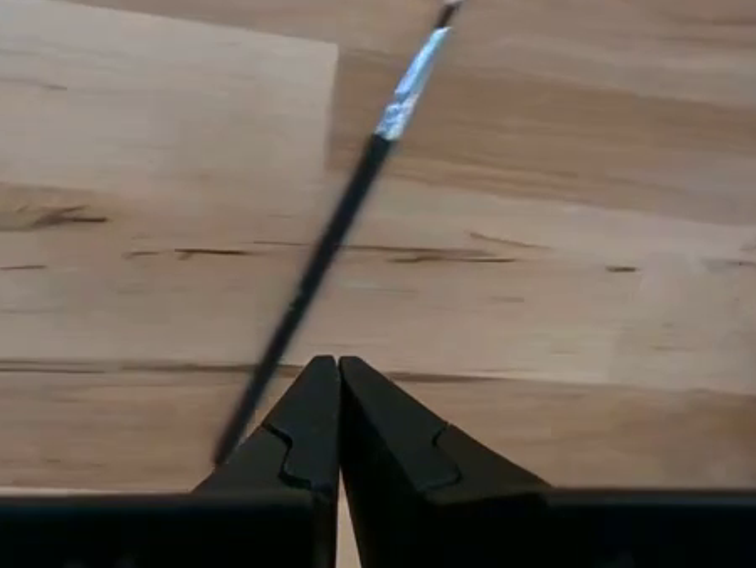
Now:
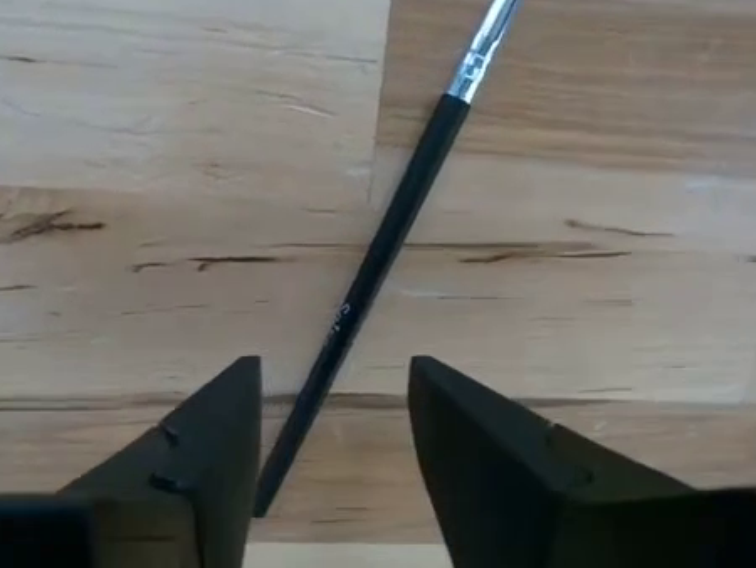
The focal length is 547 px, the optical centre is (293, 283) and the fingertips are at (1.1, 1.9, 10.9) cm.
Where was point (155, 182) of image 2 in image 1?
[151, 187]
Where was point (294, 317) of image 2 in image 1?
[255, 300]
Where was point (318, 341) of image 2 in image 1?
[274, 321]
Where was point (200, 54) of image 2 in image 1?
[191, 92]
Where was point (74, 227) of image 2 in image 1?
[83, 220]
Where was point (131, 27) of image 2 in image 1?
[139, 69]
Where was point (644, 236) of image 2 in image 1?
[529, 247]
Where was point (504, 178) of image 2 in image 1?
[422, 198]
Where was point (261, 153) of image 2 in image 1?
[235, 169]
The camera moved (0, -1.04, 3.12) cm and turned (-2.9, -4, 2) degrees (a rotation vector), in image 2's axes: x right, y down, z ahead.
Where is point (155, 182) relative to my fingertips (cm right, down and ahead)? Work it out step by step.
In image 1: (151, 187)
Lens distortion: small
Corrected for the turn = (151, 187) rotated by (2.9, 4, -2) degrees = (186, 164)
Shift in x = 186 − 155 = 31 px
Pixels from centre = 186 − 293 = -107 px
Depth = (focal length × move right − pixels from centre × move ahead) / shift = (547 × 0 − (-107) × 3.12) / 31 = (0 − (-333.84)) / 31 = 333.84 / 31 = 10.8 cm
Right of the camera = (x − centre x) × depth / focal length = (155 − 293) × 10.8 / 547 = -2.7 cm
Down from the camera = (y − centre y) × depth / focal length = (182 − 283) × 10.8 / 547 = -2.0 cm
Offset = (right, down, depth) − fingertips = (-2.7, -2.0, 10.8) − (1.1, 1.9, 10.9) = (-3.8, -3.9, -0.1) cm
Between the fingers? no
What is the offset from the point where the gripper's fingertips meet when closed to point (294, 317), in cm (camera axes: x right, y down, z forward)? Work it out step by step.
In image 1: (255, 300)
Lens distortion: small
Corrected for the turn = (255, 300) rotated by (2.9, 4, -2) degrees = (293, 273)
Shift in y = 273 − 317 = -44 px
Pixels from centre = 273 − 283 = -10 px
Depth = (focal length × move down − pixels from centre × move ahead) / shift = (547 × (-1.04) − (-10) × 3.12) / (-44) = (-568.88 − (-31.2)) / (-44) = -537.68 / (-44) = 12.2 cm
Right of the camera = (x − centre x) × depth / focal length = (294 − 293) × 12.2 / 547 = 0.0 cm
Down from the camera = (y − centre y) × depth / focal length = (317 − 283) × 12.2 / 547 = 0.8 cm
Offset = (right, down, depth) − fingertips = (0.0, 0.8, 12.2) − (1.1, 1.9, 10.9) = (-1.1, -1.1, 1.3) cm
Between the fingers? no
